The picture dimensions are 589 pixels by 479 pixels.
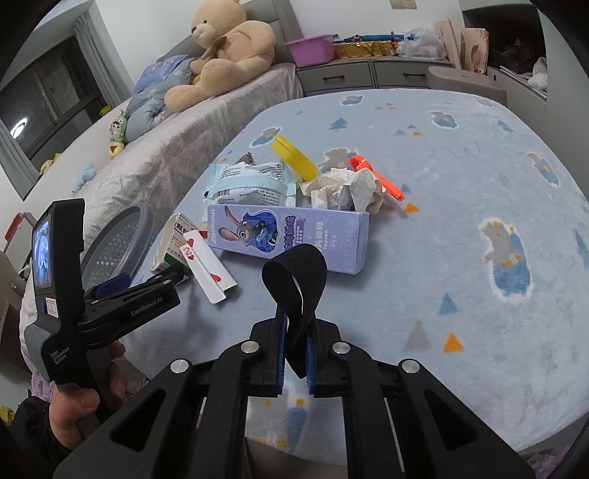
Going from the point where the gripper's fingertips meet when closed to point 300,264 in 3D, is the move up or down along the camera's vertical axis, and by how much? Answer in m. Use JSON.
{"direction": "up", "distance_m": 0.029}

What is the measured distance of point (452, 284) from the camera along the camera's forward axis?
0.141m

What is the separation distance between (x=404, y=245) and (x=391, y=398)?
0.142 meters

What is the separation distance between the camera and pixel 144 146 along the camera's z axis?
24.61 inches

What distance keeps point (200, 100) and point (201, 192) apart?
0.977 meters

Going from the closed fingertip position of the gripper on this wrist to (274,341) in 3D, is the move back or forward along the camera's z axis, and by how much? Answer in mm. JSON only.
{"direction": "back", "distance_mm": 48}

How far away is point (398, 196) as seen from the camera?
17.8cm

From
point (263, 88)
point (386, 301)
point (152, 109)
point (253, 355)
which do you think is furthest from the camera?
point (152, 109)

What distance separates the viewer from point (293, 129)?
396 millimetres

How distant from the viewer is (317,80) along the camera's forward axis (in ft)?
3.516

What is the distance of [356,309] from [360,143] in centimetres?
24.5

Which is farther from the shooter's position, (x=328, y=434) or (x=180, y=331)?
(x=180, y=331)

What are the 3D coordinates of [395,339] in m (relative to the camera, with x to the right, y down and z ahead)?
(0.068, 0.063, 0.134)

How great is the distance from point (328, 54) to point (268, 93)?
50.6 cm

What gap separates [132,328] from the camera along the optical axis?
0.116 meters

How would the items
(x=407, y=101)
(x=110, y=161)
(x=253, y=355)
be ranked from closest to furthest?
(x=253, y=355), (x=407, y=101), (x=110, y=161)

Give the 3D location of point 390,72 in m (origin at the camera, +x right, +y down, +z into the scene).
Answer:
(0.518, -0.949, 0.872)

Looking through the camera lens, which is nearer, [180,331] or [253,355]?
[253,355]

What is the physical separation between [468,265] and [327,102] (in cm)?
48.9

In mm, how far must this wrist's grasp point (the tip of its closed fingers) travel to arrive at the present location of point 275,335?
45

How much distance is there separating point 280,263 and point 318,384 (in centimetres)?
4.8

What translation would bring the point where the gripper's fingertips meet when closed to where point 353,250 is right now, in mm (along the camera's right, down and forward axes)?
(38, -34, 19)

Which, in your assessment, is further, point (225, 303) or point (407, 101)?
point (407, 101)

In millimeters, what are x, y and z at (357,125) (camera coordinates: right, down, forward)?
(108, -208, 338)

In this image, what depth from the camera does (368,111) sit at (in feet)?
1.222

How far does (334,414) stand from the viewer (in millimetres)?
114

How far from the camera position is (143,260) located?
283 millimetres
